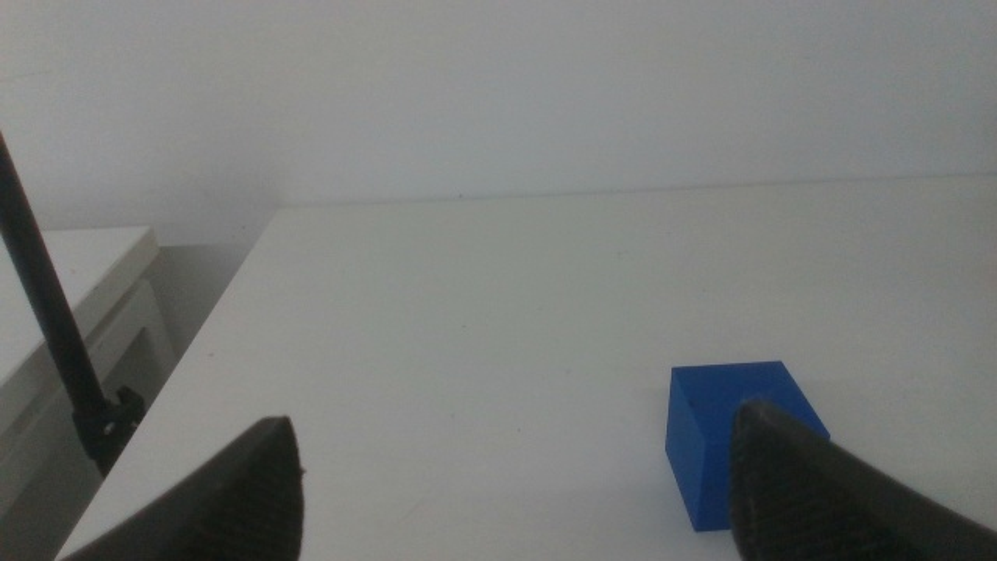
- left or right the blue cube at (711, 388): Right
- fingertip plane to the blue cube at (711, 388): 0.166 m
